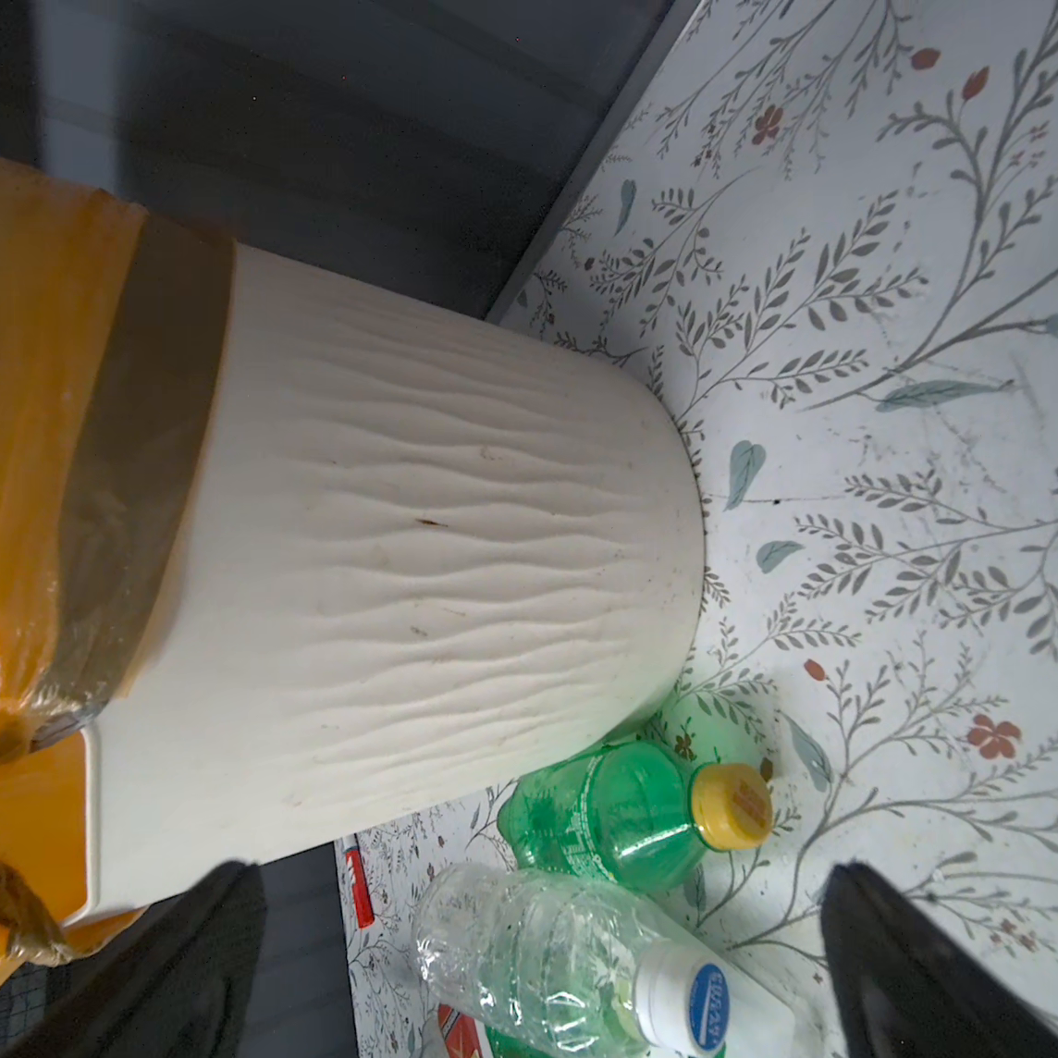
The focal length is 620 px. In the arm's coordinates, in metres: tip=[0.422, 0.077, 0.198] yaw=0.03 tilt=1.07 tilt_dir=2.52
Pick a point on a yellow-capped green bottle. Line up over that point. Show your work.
Yellow-capped green bottle: pixel (609, 815)
Going straight down, the gripper lands at: (538, 897)
Gap right in the image ~ -0.134 m, after correcting for the viewing angle (in raw pixels, the point is right of the landing spot)
Gap up in the image ~ -0.044 m, after correcting for the viewing angle (in raw pixels, the point is above the landing spot)
Image right, in the arm's axes = (cos(yaw), sin(yaw)) = (cos(0.03), sin(0.03)) = (1.000, 0.030)
Image up, in the arm's axes = (-sin(yaw), cos(yaw)) = (-0.030, 1.000)
Move = gap right * image right + gap up * image up = -0.134 * (1.000, 0.030) + (-0.044) * (-0.030, 1.000) = (-0.133, -0.048) m
Goal = tip + move = (0.422, 0.077) + (-0.133, -0.048) = (0.289, 0.029) m
Length of the move = sqrt((-0.133)**2 + (-0.048)**2) = 0.141 m
Lined up before moving (within 0.02 m)? 0.141 >= 0.02, so no
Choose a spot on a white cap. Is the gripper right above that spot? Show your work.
White cap: pixel (678, 988)
Going straight down, the gripper lands at: (538, 897)
Gap right in the image ~ -0.080 m, after correcting for the viewing angle (in raw pixels, the point is right of the landing spot)
Gap up in the image ~ -0.082 m
Image right, in the arm's axes = (cos(yaw), sin(yaw)) = (cos(0.03), sin(0.03)) = (1.000, 0.030)
Image up, in the arm's axes = (-sin(yaw), cos(yaw)) = (-0.030, 1.000)
Move = gap right * image right + gap up * image up = -0.080 * (1.000, 0.030) + (-0.082) * (-0.030, 1.000) = (-0.078, -0.084) m
Goal = tip + move = (0.422, 0.077) + (-0.078, -0.084) = (0.344, -0.007) m
Length of the move = sqrt((-0.078)**2 + (-0.084)**2) = 0.115 m
Lined up (within 0.02 m)? 0.115 >= 0.02, so no
